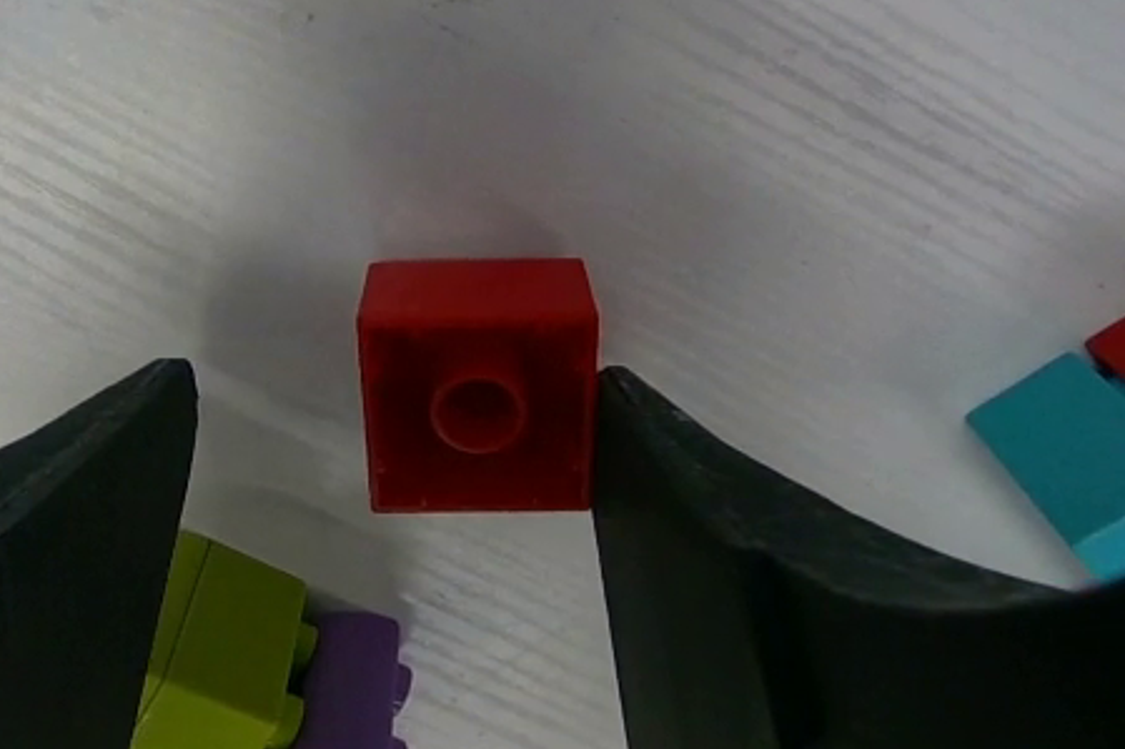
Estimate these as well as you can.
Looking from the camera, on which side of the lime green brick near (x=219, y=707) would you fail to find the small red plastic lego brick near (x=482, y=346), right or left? left
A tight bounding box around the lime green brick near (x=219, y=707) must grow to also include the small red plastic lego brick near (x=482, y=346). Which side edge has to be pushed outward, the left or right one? right
